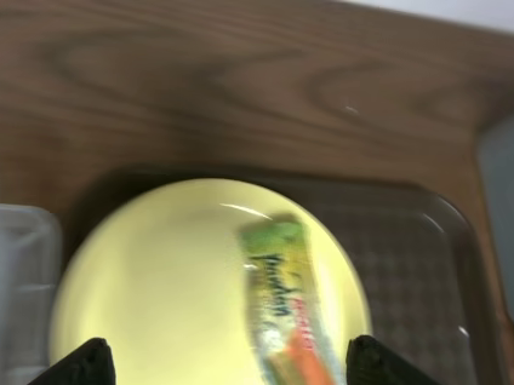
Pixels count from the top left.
Which side of the round yellow plate at pixel (153,289) is the yellow-green snack wrapper on in the image, left or right?
A) left B) right
-> B
To be placed on the round yellow plate at pixel (153,289), does the yellow-green snack wrapper have to go down or up in the frame?
A) up B) down
-> A
